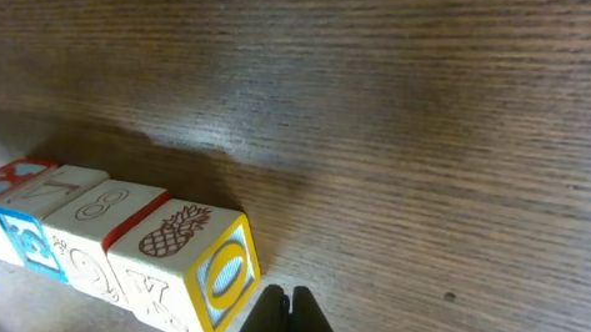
How far is the pineapple block at (223, 273) from where the picture was taken?
(A) 0.119 meters
(B) 0.355 meters
(C) 0.171 meters
(D) 0.247 meters
Answer: A
What is the distance between the camera and the point at (240, 25)?
(A) 0.015 meters
(B) 0.097 meters
(C) 0.052 meters
(D) 0.028 meters
Answer: B
Please tell me the depth of the point at (115, 3) as seen from the camera.
(A) 0.112 meters
(B) 0.061 meters
Answer: A
What is the Euclidean distance between the point at (329, 192) and the pineapple block at (223, 273)?
(A) 0.011 meters
(B) 0.021 meters
(C) 0.006 meters
(D) 0.040 meters
Answer: D
What's the distance to the point at (424, 262) from the camera position?
(A) 0.106 meters
(B) 0.206 meters
Answer: A
Depth of the point at (115, 150) from the viewer?
(A) 0.405 meters
(B) 0.288 meters
(C) 0.146 meters
(D) 0.205 meters
Answer: C
Along the viewing direction, how far away is the point at (317, 244)?
(A) 0.121 meters
(B) 0.068 meters
Answer: A
